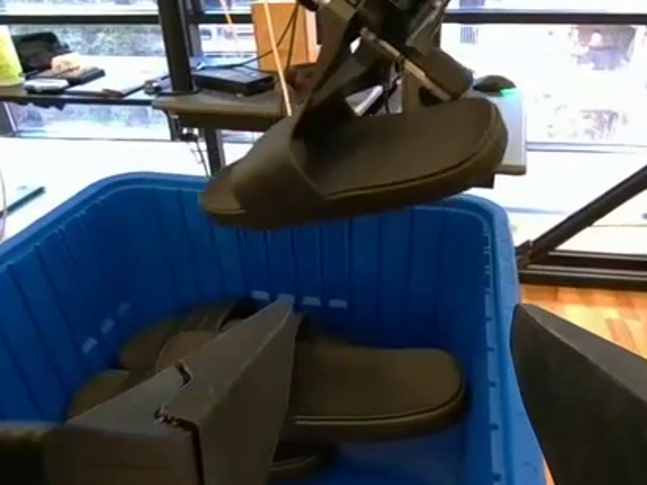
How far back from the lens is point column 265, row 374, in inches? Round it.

about 3 inches

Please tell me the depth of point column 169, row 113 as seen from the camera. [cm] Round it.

about 110 centimeters

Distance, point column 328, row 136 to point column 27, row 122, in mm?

about 3712 millimeters

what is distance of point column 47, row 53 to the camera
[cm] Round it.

about 234 centimeters

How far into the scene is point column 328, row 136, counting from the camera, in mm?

about 432 millimeters

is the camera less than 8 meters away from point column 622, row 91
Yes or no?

yes

